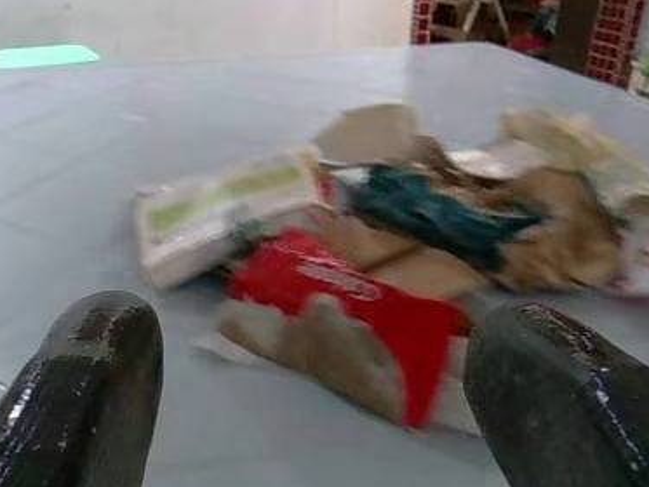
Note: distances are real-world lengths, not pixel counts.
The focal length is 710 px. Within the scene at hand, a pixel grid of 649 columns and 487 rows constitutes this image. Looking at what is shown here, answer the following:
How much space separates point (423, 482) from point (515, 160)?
9.91 inches

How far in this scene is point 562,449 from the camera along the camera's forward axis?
0.259ft

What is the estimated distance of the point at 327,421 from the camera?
261 mm

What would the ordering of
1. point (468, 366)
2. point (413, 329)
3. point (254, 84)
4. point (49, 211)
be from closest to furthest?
1. point (468, 366)
2. point (413, 329)
3. point (49, 211)
4. point (254, 84)

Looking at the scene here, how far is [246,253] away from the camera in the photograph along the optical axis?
13.38 inches

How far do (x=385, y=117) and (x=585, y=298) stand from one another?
17.3 cm

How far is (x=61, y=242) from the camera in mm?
398

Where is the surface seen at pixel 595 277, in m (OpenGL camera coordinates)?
(0.130, -0.017, -0.350)

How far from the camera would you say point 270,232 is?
334 millimetres

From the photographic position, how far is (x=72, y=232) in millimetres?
411

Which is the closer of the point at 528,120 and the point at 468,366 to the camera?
the point at 468,366

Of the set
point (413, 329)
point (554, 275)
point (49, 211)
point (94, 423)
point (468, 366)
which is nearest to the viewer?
point (94, 423)

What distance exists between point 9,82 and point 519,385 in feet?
2.848

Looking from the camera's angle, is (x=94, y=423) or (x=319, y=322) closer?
(x=94, y=423)

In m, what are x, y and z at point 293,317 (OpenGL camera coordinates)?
(-0.013, -0.030, -0.288)

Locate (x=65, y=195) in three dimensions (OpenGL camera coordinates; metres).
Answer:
(-0.175, 0.032, -0.466)

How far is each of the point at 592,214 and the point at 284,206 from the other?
6.25 inches

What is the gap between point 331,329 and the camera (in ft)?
0.900

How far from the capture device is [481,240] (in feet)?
1.183

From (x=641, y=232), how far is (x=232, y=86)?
1.855 ft

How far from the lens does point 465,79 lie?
883 mm

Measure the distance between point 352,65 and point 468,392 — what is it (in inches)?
33.47
